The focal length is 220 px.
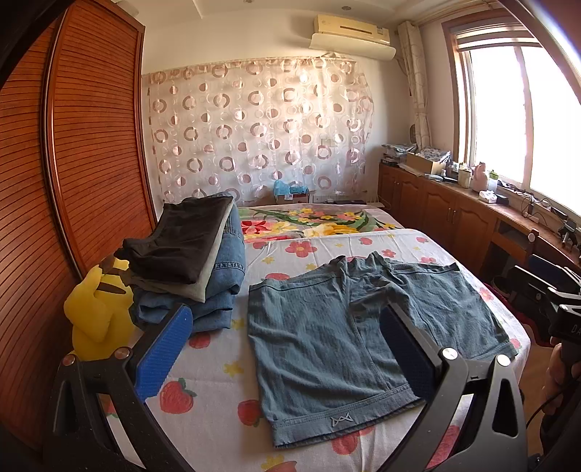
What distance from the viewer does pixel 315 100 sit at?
168.6 cm

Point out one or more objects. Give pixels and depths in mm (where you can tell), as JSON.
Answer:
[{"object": "yellow plush toy", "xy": [96, 316]}, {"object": "flower-print bed sheet", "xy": [218, 367], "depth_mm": 234}]

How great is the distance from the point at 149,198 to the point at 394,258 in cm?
124.3

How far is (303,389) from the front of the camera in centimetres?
20.4

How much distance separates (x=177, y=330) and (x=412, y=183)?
1935mm

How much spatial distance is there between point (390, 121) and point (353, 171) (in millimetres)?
658

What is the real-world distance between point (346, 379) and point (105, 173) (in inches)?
40.84

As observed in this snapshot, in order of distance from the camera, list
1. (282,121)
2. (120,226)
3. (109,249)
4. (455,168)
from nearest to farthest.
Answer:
(109,249) → (120,226) → (455,168) → (282,121)

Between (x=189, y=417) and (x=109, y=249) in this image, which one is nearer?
(x=189, y=417)

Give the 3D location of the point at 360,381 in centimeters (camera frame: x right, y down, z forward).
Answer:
(8.4, 15.2, 20.8)

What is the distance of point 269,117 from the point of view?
1.733 meters

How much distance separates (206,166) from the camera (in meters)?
1.852

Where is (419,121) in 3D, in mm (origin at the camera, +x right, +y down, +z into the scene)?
(1212, -1111, 1521)

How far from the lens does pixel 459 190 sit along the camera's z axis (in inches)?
45.26

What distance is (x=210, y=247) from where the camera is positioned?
0.294m

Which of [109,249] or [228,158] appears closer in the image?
[109,249]

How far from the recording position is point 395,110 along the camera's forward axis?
1.725 m

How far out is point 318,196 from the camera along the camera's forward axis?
6.906 ft
